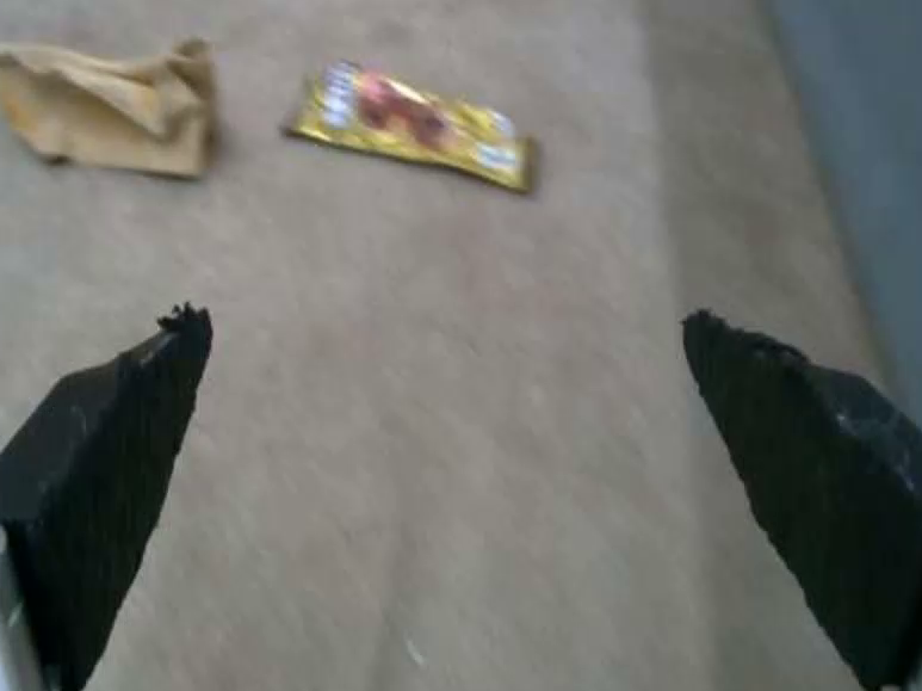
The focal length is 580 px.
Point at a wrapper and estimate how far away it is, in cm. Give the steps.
Pixel: (414, 129)
Endpoints: (304, 94), (530, 158)
Apparent span = sqrt((530 - 304)**2 + (158 - 94)**2) = 235 px
Real span ~ 19.6 cm
Depth = focal length * real span / apparent span = 580 * 19.6 / 235 = 48.4 cm
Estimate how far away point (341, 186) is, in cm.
45.2
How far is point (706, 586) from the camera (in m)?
0.294
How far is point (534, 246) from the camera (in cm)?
41.8
